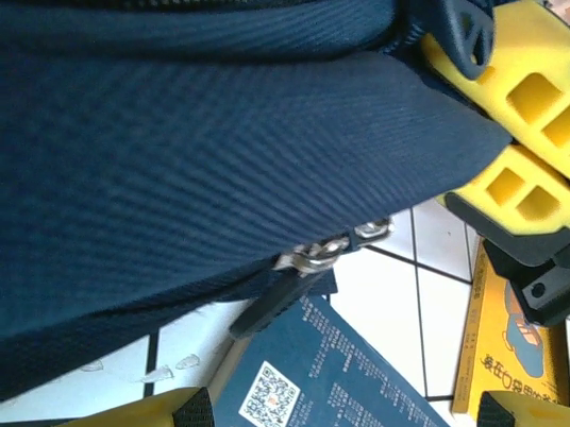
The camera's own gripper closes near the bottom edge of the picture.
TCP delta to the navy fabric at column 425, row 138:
right by 0.014 m, up by 0.058 m, forward by 0.006 m
